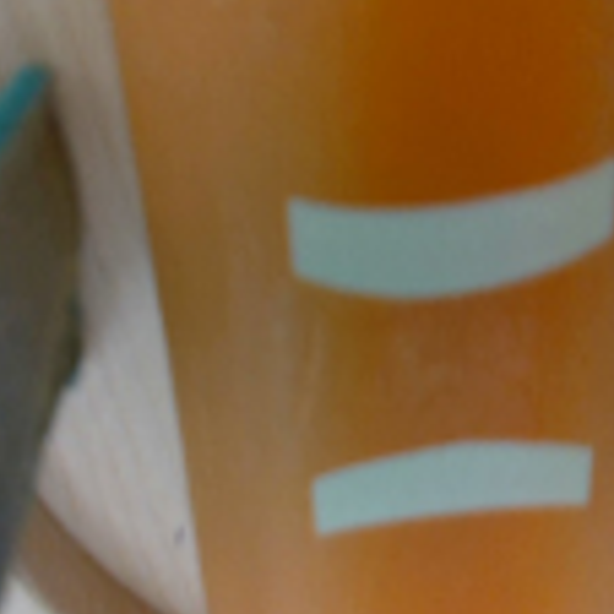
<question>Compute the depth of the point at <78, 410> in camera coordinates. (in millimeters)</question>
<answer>roughly 78 mm</answer>
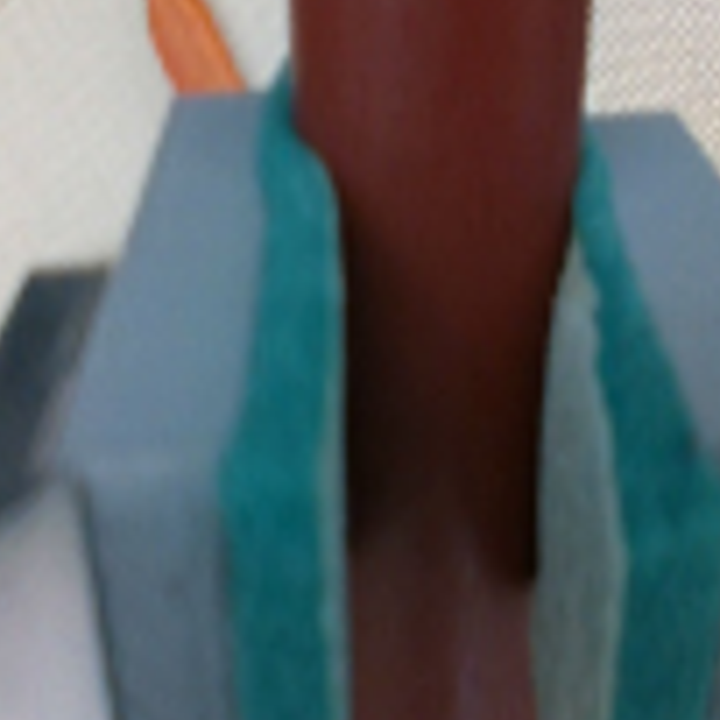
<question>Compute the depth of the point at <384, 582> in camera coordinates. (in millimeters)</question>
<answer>roughly 83 mm</answer>
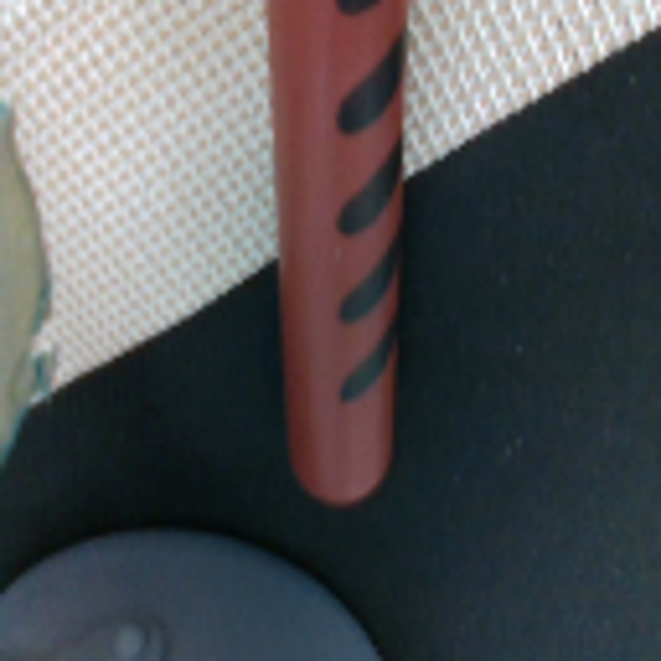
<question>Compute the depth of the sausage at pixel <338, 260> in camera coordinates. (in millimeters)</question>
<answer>roughly 89 mm</answer>
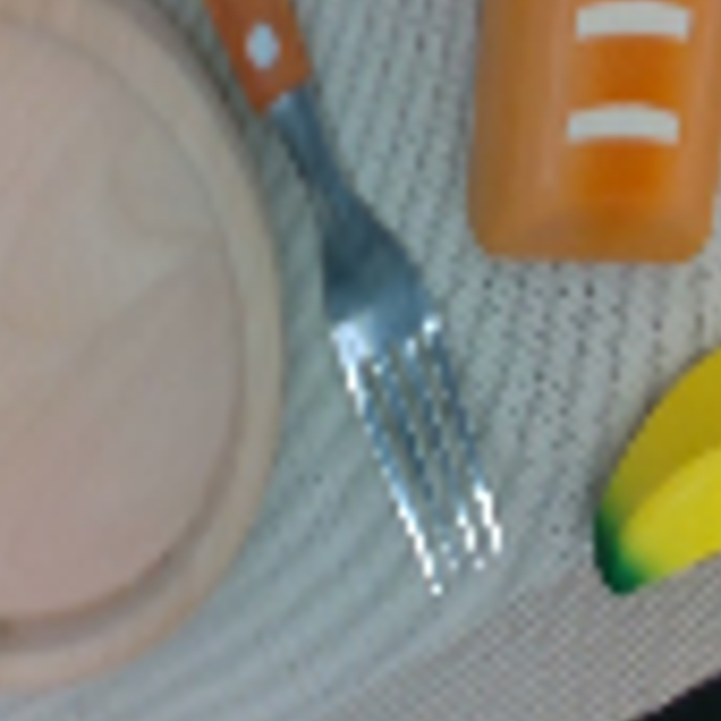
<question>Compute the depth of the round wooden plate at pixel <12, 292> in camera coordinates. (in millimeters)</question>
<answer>roughly 224 mm</answer>
